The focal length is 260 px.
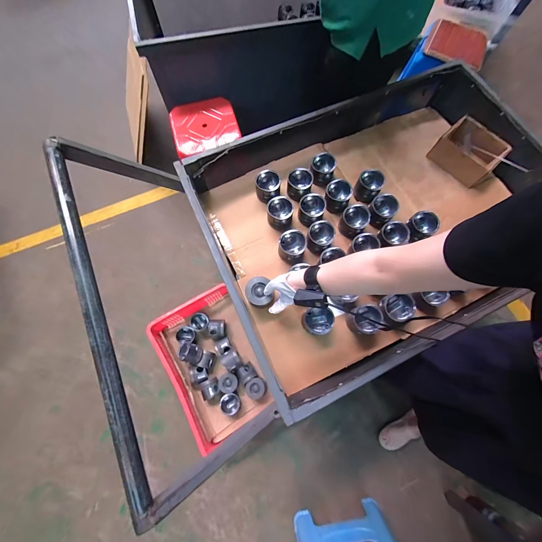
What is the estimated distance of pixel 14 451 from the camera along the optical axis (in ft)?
3.674

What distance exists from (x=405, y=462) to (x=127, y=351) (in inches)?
54.78

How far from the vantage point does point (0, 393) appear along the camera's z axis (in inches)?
45.86

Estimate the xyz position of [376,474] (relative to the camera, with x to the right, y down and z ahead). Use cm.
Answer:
(47.9, 92.2, 115.5)

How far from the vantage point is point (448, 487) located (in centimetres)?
109.0

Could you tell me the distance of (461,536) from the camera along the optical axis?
104.3cm

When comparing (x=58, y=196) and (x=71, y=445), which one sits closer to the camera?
(x=58, y=196)

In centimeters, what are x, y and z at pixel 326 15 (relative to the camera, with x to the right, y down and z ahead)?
(17.4, -80.0, 79.9)

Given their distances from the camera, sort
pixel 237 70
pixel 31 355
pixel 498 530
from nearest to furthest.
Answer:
1. pixel 498 530
2. pixel 237 70
3. pixel 31 355

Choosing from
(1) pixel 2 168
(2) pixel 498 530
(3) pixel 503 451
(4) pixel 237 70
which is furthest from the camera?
(1) pixel 2 168

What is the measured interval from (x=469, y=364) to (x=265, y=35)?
4.001 feet

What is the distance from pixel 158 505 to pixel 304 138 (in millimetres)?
1098

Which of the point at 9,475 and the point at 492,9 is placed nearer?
the point at 9,475

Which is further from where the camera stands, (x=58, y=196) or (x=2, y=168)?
(x=2, y=168)

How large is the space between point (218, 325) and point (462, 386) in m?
0.940

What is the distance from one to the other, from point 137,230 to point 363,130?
4.030ft

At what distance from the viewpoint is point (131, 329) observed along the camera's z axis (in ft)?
4.128

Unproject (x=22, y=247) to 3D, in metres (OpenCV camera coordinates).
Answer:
(-1.320, -0.124, 1.353)

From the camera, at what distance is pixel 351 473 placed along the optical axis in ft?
3.815

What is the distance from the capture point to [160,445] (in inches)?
44.53

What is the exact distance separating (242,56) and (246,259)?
83.9 centimetres

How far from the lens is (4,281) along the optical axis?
131.8cm

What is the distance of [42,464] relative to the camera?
1.119m
